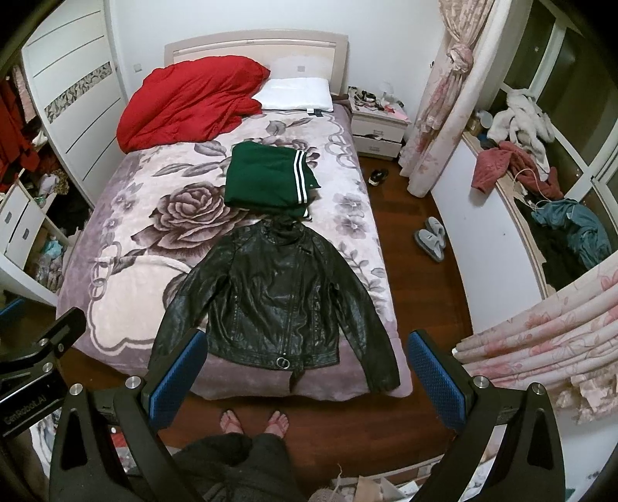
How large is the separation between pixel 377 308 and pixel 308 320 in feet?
0.781

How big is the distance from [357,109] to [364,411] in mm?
1865

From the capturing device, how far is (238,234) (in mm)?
819

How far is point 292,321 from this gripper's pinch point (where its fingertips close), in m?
0.580

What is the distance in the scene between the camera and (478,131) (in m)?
1.054

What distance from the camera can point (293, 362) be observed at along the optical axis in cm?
64.0

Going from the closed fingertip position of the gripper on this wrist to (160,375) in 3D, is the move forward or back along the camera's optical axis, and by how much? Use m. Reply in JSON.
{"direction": "back", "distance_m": 0.049}

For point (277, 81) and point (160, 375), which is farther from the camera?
point (277, 81)

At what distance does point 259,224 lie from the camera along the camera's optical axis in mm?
843

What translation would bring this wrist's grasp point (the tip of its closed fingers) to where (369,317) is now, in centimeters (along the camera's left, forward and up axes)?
(-19.7, 58.7, -13.5)

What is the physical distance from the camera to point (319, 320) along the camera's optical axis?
2.280 feet

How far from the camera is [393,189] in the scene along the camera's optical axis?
1.713 meters

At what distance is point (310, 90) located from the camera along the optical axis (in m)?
1.320

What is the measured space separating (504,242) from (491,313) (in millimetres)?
400

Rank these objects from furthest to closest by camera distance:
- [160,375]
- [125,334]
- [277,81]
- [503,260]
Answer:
[277,81] → [503,260] → [125,334] → [160,375]

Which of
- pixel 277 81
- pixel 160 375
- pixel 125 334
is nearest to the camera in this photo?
pixel 160 375

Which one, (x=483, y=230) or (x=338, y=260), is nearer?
(x=338, y=260)

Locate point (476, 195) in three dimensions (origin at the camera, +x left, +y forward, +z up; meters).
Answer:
(-1.008, 1.116, 0.393)

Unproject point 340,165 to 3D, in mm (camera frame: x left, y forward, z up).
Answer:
(-170, 1112, 480)

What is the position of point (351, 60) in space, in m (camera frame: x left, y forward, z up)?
(-0.340, 1.289, 1.510)

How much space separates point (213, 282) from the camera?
71.2 cm

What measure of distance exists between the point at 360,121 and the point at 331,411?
183.2cm

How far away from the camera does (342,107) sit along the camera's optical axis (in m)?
1.433

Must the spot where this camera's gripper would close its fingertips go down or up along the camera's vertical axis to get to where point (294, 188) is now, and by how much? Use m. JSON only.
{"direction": "up", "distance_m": 0.307}

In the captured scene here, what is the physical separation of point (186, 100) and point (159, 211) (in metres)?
0.738

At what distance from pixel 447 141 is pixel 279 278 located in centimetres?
134.7

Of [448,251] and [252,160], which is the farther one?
[448,251]
